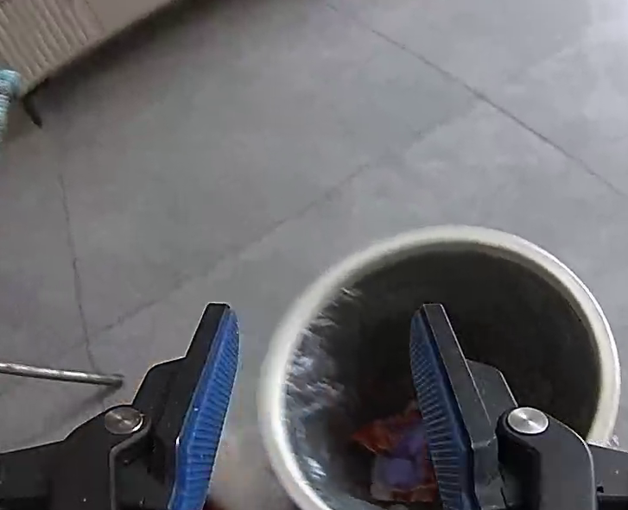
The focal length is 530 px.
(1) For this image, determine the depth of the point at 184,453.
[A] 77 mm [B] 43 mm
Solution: A
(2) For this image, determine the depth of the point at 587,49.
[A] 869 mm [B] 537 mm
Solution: A
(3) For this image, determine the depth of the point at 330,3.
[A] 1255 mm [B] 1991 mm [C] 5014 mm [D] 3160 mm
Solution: A
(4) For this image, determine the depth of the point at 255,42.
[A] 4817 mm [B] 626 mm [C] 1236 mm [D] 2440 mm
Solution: C
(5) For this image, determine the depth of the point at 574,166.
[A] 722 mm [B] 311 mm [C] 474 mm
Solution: A
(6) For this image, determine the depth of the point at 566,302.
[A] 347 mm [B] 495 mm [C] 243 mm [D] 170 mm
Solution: A
